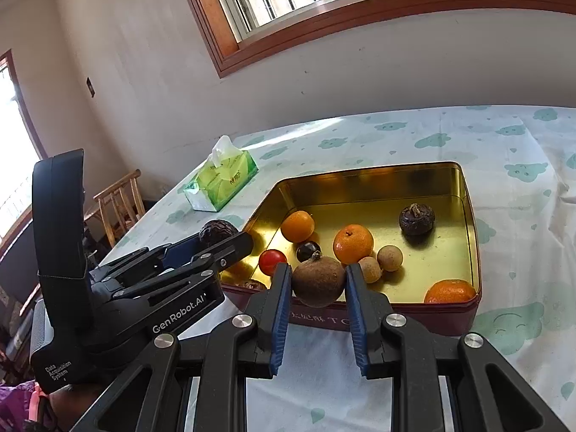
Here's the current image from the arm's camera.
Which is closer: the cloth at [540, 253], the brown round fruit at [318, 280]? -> brown round fruit
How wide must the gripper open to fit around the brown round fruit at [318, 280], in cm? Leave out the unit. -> 2.4
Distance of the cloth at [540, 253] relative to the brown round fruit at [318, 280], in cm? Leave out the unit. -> 21.3
